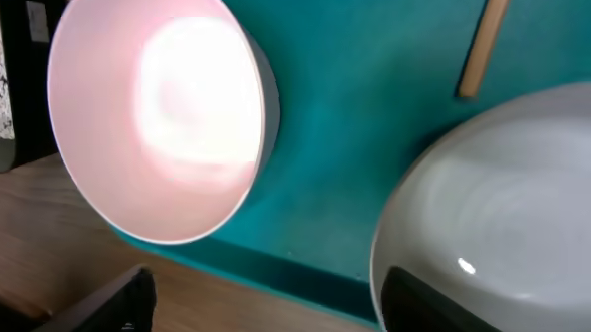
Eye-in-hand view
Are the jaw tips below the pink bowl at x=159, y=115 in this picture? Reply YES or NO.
YES.
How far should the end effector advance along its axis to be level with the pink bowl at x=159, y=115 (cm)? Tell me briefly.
About 11.7 centimetres along the axis.
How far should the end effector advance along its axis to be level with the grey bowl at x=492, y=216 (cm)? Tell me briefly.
About 4.6 centimetres along the axis.
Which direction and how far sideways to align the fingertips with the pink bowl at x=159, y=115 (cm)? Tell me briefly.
6.5 centimetres left, approximately.
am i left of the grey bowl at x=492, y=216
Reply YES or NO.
YES
